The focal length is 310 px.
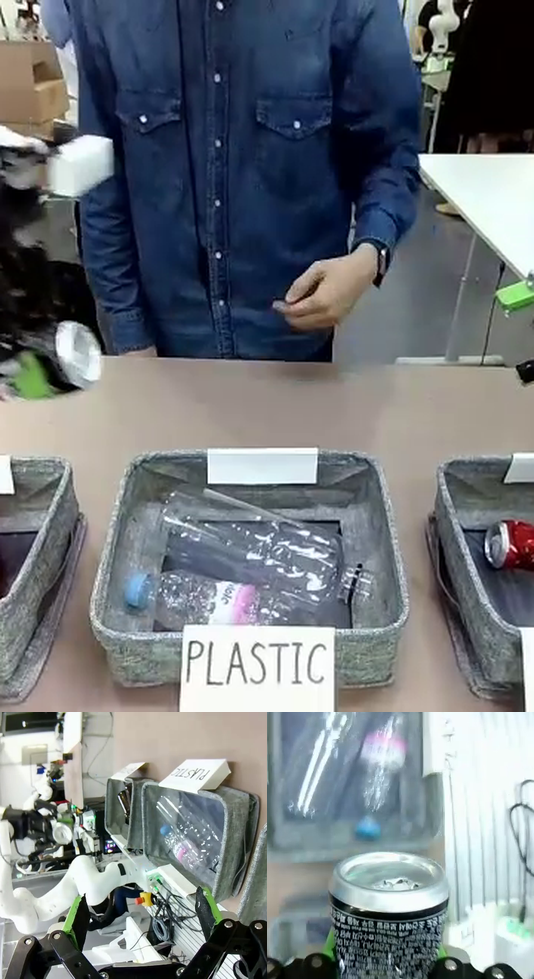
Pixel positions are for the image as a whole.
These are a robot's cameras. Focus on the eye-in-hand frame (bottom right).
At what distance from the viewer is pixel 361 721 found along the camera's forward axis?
41.6 cm

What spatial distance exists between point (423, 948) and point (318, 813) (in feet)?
1.050

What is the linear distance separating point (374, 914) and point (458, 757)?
0.552 meters

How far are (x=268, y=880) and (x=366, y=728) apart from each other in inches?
10.21

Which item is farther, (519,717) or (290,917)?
(519,717)

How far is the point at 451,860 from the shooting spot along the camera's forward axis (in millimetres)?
595

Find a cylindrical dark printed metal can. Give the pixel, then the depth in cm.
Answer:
(387, 935), 10.1 cm

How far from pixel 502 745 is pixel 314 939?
52.9 cm

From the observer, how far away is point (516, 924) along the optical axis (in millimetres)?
587

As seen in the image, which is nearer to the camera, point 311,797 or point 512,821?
point 311,797

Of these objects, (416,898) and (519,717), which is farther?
(519,717)

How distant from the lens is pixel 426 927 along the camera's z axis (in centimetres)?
10.4

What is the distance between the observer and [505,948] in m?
0.559

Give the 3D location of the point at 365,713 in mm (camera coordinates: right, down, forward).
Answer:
(-46, -192, 417)

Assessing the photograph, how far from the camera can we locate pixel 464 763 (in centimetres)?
60.0

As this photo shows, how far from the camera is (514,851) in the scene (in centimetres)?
62.5

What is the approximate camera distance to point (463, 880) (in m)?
0.602

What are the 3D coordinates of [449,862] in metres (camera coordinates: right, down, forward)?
(0.096, 0.032, 0.595)
